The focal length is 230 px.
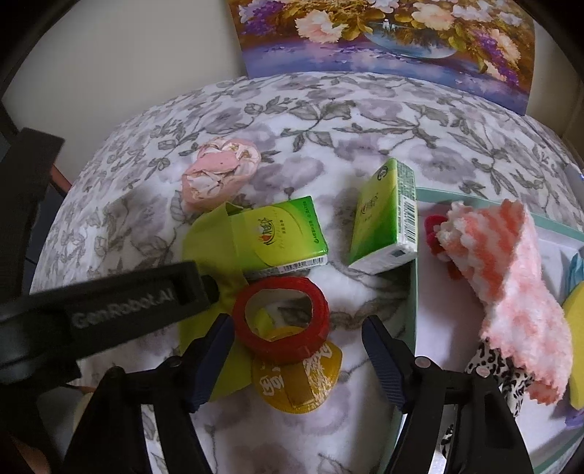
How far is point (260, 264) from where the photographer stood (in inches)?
5.33

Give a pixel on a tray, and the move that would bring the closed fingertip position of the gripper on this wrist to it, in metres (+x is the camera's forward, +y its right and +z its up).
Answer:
[411,314], offset (-0.018, 0.063, 0.005)

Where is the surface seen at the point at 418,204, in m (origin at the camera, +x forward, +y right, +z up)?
(0.142, 0.089, 0.038)

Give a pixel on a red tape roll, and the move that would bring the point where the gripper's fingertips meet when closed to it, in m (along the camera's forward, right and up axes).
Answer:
[281,321], offset (0.012, -0.010, -0.005)

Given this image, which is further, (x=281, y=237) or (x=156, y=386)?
(x=281, y=237)

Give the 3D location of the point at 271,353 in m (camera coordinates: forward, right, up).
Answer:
(0.107, -0.013, -0.049)

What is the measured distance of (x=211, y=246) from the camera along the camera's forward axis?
0.14 m

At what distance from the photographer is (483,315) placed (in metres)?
0.11

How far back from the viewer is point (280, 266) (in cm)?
13.6

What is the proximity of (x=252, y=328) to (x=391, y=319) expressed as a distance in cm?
8.6

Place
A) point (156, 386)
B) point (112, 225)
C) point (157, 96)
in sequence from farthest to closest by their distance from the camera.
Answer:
1. point (157, 96)
2. point (112, 225)
3. point (156, 386)

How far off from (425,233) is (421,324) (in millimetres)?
66

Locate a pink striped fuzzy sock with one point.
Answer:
(511, 277)

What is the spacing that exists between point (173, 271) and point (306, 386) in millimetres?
86

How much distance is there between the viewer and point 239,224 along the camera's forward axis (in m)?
0.15

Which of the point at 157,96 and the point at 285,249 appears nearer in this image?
the point at 285,249

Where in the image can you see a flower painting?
(387, 40)

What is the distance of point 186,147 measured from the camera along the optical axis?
254 mm

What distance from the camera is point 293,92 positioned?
269 millimetres

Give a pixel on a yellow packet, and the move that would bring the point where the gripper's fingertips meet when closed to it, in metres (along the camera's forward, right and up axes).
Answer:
(299, 379), offset (-0.023, 0.001, -0.029)

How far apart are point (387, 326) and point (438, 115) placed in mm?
273

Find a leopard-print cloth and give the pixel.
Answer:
[500, 368]

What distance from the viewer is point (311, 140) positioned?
0.21m
